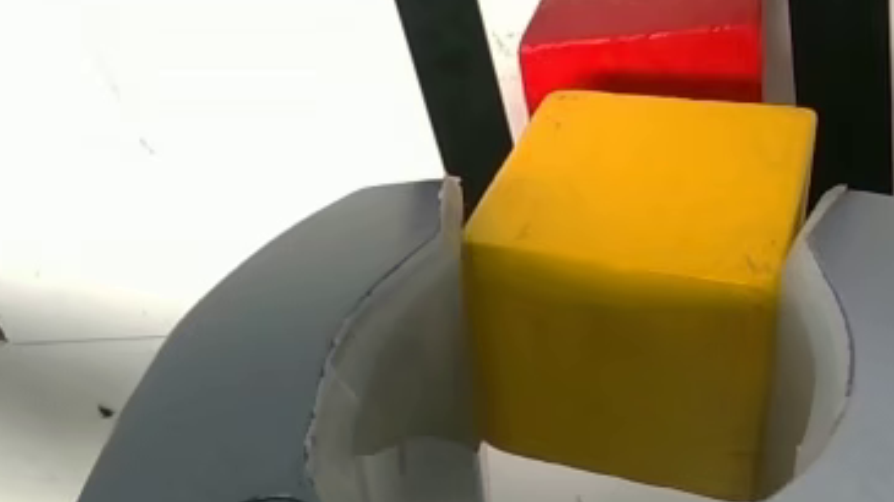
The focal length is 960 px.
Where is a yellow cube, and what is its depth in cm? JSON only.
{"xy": [633, 280], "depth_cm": 11.2}
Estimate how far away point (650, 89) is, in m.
0.158
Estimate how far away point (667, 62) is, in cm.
15.5
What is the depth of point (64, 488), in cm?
34.3
